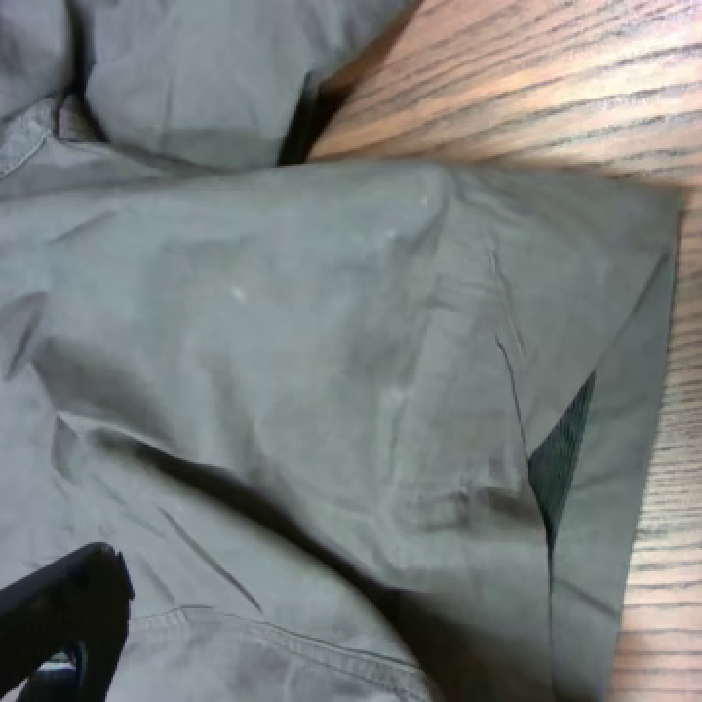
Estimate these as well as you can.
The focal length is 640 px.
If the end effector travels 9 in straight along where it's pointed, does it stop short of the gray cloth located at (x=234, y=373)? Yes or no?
No

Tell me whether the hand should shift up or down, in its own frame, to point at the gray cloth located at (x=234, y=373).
For pointing at the gray cloth located at (x=234, y=373), the required vertical shift in the gripper frame is down.

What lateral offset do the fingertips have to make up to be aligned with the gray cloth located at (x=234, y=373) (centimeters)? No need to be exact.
For the gray cloth located at (x=234, y=373): 8 cm to the left.

